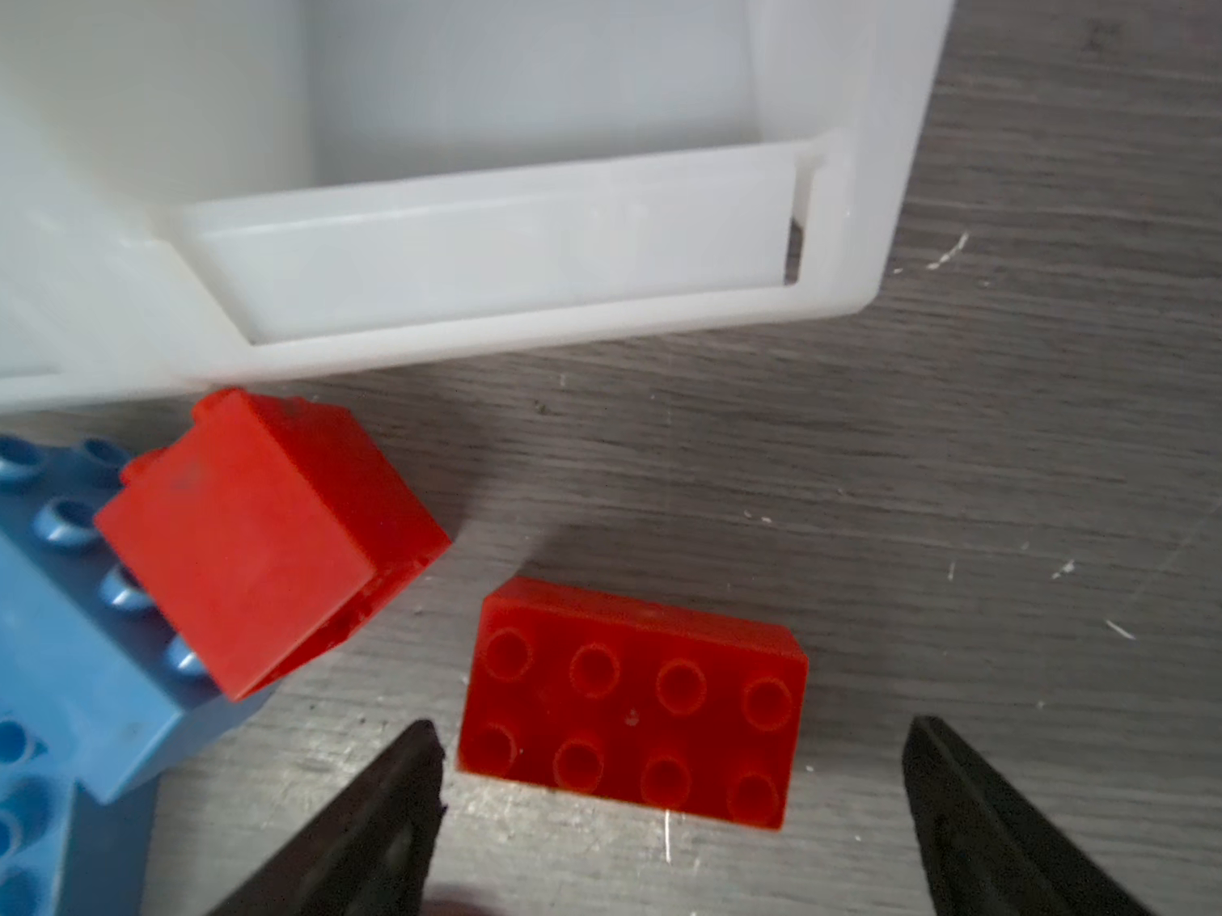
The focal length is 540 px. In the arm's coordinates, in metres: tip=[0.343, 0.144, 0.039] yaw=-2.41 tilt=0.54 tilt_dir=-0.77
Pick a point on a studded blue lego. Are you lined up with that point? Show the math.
Studded blue lego: pixel (52, 624)
Spot straight below the gripper: (677, 719)
Gap right in the picture: about -0.105 m
Gap up in the picture: about 0.021 m
Picture right, in the arm's axes = (cos(yaw), sin(yaw)) = (cos(-2.41), sin(-2.41)) = (-0.744, -0.668)
Picture up, in the arm's axes = (-sin(yaw), cos(yaw)) = (0.668, -0.744)
Move = gap right * picture right + gap up * picture up = -0.105 * (-0.744, -0.668) + 0.021 * (0.668, -0.744) = (0.092, 0.055) m
Target = tip + move = (0.343, 0.144) + (0.092, 0.055) = (0.435, 0.199) m
Length of the move = sqrt(0.092^2 + 0.055^2) = 0.107 m
Lined up (within 0.02 m)? 0.107 >= 0.02, so no
